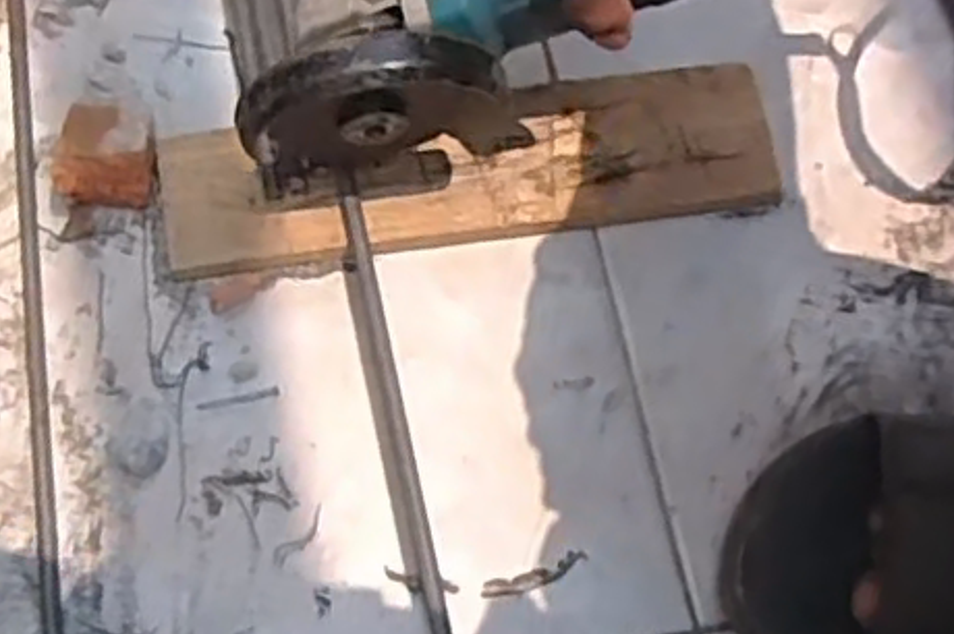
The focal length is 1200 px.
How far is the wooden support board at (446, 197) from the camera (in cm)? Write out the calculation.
Endpoints: (160, 221), (774, 135)
True size ≈ 29.3 cm
Apparent size = √((774 - 160)² + (221 - 135)²) = 620 px
Depth = focal length × true size / apparent size = 1200 × 29.3 / 620 = 56.7 cm
